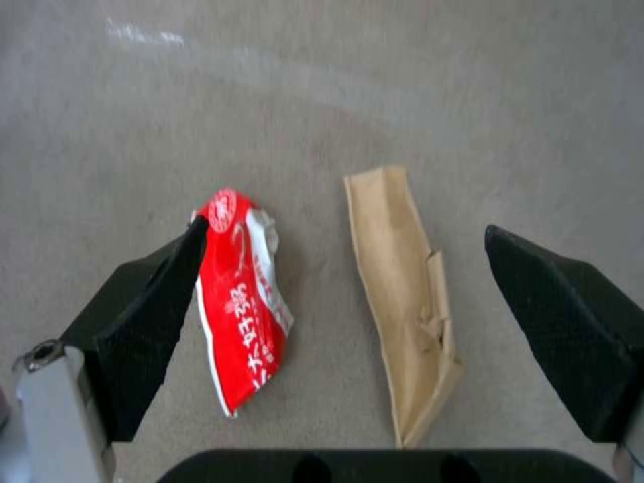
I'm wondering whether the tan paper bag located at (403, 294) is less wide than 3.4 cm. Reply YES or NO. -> NO
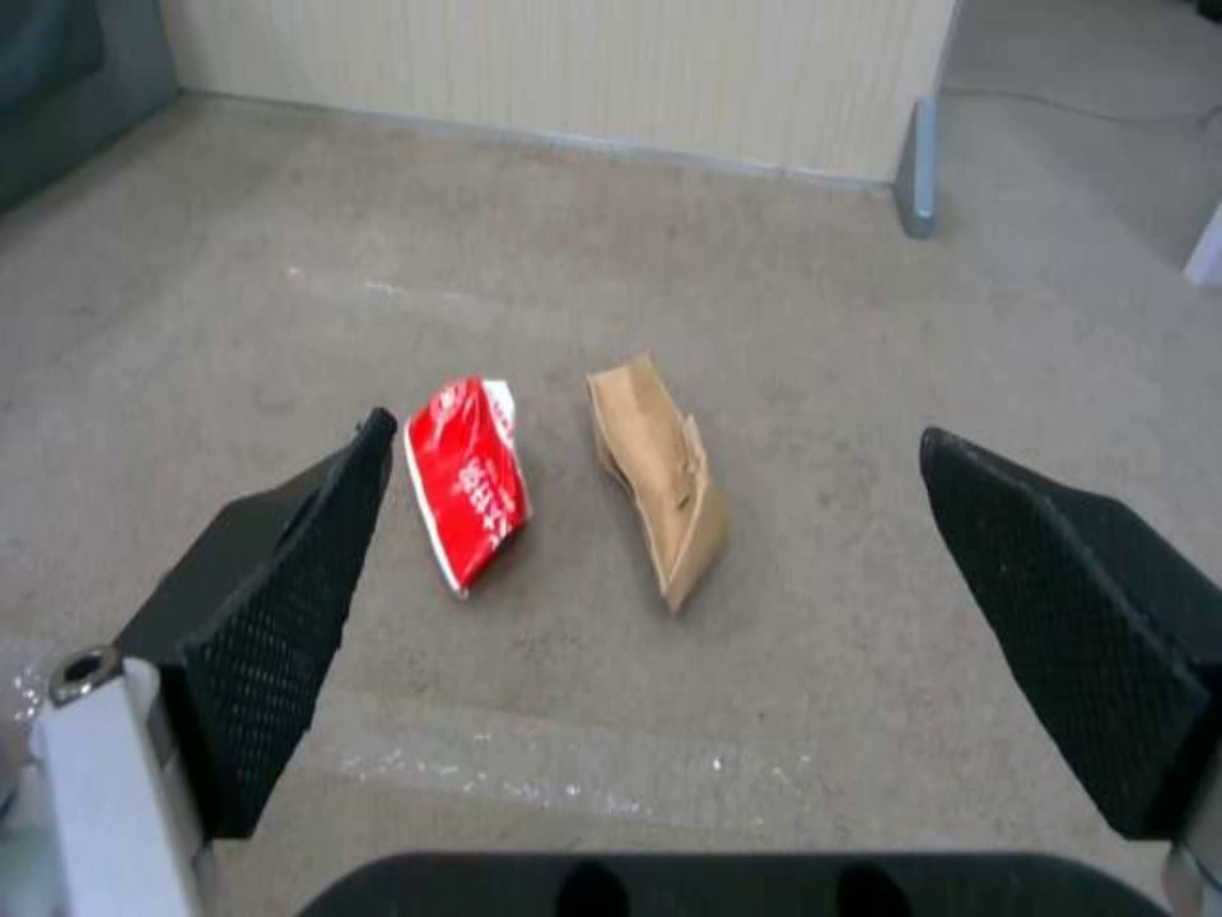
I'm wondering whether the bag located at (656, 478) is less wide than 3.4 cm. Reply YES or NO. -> NO
